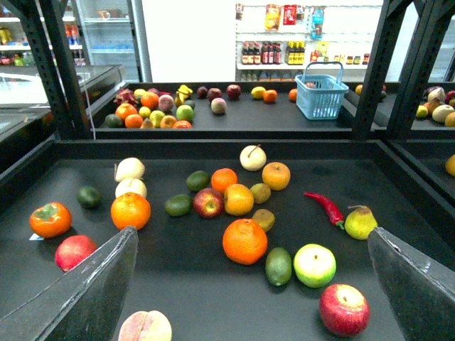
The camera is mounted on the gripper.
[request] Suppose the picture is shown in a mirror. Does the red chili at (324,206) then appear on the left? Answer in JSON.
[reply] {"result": "yes"}
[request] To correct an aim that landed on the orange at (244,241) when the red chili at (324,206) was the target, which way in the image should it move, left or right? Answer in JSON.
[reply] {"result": "right"}
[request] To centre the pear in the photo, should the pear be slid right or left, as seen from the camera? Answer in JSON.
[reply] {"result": "left"}
